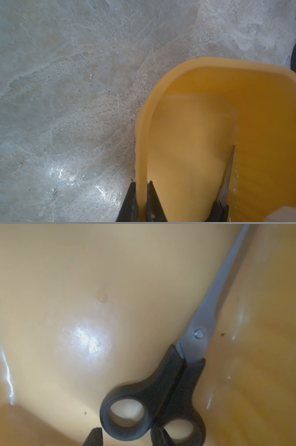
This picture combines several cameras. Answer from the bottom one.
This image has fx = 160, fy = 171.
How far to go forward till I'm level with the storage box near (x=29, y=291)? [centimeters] 2.7 centimeters.
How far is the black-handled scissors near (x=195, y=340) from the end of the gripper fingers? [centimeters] 6.2 centimeters.
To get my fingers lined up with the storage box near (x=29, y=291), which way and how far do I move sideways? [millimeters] Left: 56 millimeters.
